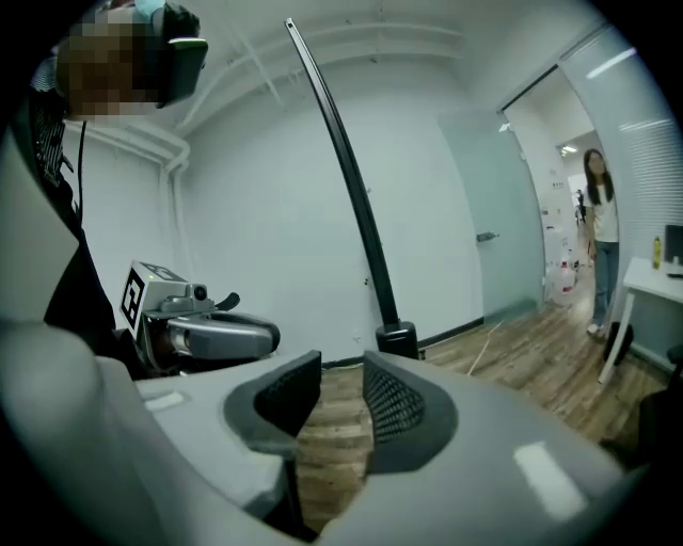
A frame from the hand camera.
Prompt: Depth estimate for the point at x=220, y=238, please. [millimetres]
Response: The depth is 1498 mm.

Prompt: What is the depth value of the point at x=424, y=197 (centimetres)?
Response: 137.5 cm from the camera.

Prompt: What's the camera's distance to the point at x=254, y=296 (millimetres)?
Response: Around 1575 mm.

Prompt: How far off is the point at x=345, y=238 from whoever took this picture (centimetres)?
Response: Estimated at 146.8 cm.

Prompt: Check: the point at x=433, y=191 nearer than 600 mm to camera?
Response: Nope

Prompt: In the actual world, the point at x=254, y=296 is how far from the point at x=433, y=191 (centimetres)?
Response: approx 212.0 cm

